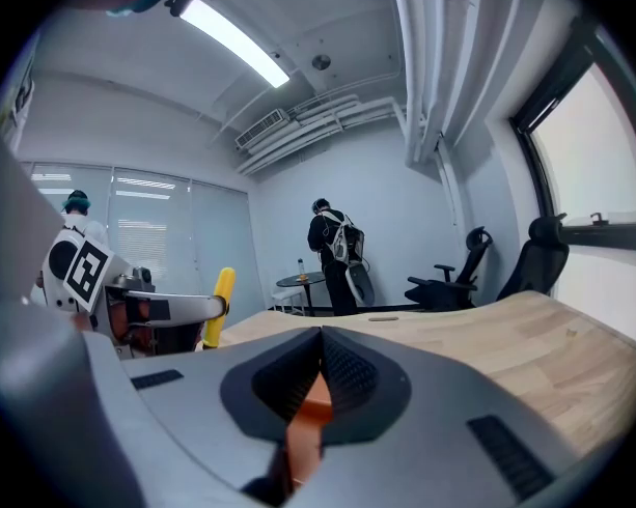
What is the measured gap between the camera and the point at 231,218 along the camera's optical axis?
2341 millimetres

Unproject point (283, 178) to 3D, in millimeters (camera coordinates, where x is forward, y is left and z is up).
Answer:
(2515, 593, 1297)

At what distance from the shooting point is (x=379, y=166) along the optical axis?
1851 mm

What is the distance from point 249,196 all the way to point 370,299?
2.602 m

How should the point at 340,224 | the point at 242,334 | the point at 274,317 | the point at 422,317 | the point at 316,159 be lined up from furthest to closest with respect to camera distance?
the point at 316,159 → the point at 340,224 → the point at 274,317 → the point at 242,334 → the point at 422,317

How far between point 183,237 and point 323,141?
2.477 m

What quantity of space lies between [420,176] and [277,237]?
2.302 meters

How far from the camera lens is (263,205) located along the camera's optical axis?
271.1 cm

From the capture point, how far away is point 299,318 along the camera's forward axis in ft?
2.335

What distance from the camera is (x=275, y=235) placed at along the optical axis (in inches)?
102.81

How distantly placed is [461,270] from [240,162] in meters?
3.647

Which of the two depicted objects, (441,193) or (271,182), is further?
(271,182)

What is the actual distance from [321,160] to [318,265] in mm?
1639

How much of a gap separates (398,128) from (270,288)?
10.689 ft

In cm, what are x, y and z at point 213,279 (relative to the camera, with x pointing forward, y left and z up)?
(198.0, 148.3, -36.5)

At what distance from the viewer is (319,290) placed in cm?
237.4

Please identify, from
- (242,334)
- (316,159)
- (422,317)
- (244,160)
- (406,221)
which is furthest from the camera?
(244,160)

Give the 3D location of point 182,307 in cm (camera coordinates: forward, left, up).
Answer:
(11.7, 12.8, -5.1)

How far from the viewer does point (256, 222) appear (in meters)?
2.741

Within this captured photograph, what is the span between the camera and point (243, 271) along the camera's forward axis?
2437 mm

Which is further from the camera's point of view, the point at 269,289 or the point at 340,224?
the point at 269,289

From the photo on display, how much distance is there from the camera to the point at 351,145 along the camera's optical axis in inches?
78.25

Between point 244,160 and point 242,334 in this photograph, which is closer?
point 242,334
